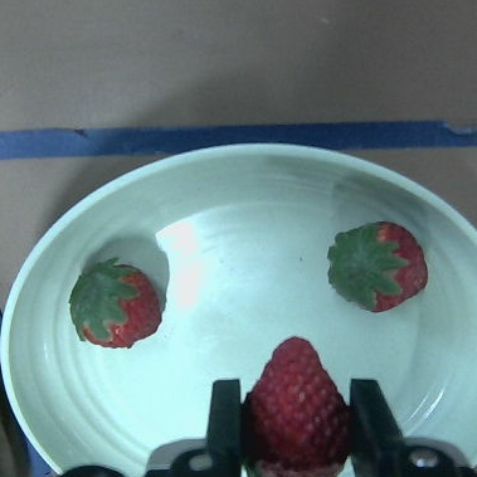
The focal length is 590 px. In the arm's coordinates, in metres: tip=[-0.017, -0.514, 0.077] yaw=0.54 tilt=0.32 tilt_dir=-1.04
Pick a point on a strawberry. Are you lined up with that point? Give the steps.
Strawberry: pixel (293, 427)
Going straight down, the gripper lands at: (297, 411)
Gap right in the picture: about -0.002 m
Gap up in the picture: about 0.007 m (measured in the arm's xy plane; from this camera angle, the point appears below the landing spot)
Picture right, in the arm's axes = (cos(yaw), sin(yaw)) = (cos(0.54), sin(0.54)) = (0.858, 0.514)
Picture up, in the arm's axes = (-sin(yaw), cos(yaw)) = (-0.514, 0.858)
Move = gap right * picture right + gap up * picture up = -0.002 * (0.858, 0.514) + 0.007 * (-0.514, 0.858) = (-0.005, 0.005) m
Goal = tip + move = (-0.017, -0.514) + (-0.005, 0.005) = (-0.022, -0.509) m
Length of the move = sqrt((-0.005)^2 + 0.005^2) = 0.007 m
Lined up (within 0.02 m)? 0.007 < 0.02, so yes
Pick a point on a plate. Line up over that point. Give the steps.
Plate: pixel (229, 227)
Going straight down, the gripper lands at: (297, 411)
Gap right in the picture: about -0.022 m
Gap up in the picture: about 0.020 m
Picture right, in the arm's axes = (cos(yaw), sin(yaw)) = (cos(0.54), sin(0.54)) = (0.858, 0.514)
Picture up, in the arm's axes = (-sin(yaw), cos(yaw)) = (-0.514, 0.858)
Move = gap right * picture right + gap up * picture up = -0.022 * (0.858, 0.514) + 0.020 * (-0.514, 0.858) = (-0.029, 0.006) m
Goal = tip + move = (-0.017, -0.514) + (-0.029, 0.006) = (-0.046, -0.508) m
Length of the move = sqrt((-0.029)^2 + 0.006^2) = 0.030 m
Lined up already (within 0.02 m)? 0.030 >= 0.02, so no
